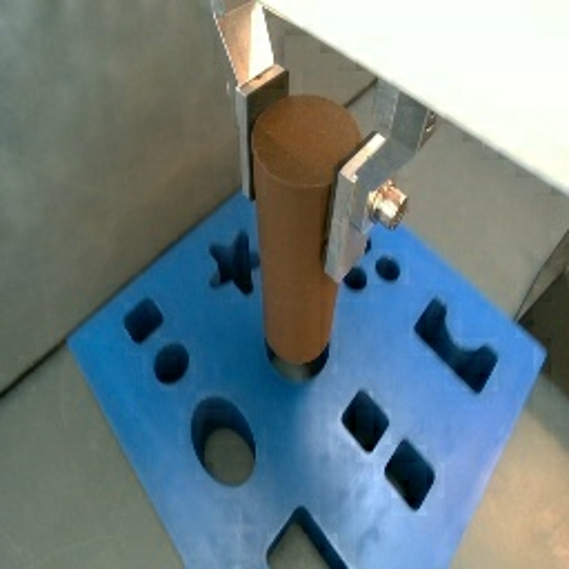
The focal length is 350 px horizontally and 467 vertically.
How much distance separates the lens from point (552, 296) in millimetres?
255

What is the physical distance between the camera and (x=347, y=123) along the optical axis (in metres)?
0.134

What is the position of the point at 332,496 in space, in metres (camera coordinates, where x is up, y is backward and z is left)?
(-0.088, -0.194, -0.031)

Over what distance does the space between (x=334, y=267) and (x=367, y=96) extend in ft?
1.201

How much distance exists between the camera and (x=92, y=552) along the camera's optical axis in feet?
0.736

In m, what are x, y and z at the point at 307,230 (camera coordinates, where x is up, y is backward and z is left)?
(0.016, -0.133, -0.011)

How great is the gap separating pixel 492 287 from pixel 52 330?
0.384 meters

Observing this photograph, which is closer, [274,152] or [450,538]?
[274,152]

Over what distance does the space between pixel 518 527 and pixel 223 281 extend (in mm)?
250

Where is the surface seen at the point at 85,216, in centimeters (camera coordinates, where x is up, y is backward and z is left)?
(4.3, -28.5, 15.8)

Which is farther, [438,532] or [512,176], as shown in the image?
[512,176]

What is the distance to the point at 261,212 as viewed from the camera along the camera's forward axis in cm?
14.1

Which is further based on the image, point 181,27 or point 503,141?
point 181,27

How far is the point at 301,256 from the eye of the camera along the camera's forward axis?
14.2 centimetres

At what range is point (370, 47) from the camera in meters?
0.079

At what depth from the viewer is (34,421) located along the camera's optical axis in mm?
260

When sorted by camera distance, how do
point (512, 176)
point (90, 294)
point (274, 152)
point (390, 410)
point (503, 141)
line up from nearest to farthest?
point (503, 141) < point (274, 152) < point (390, 410) < point (90, 294) < point (512, 176)

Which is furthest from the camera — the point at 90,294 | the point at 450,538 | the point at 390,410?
the point at 90,294

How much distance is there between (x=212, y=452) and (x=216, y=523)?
66 mm

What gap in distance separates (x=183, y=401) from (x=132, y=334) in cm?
6.0

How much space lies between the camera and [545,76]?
0.195ft

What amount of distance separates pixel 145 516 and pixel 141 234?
174 millimetres

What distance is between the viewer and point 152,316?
0.841 ft
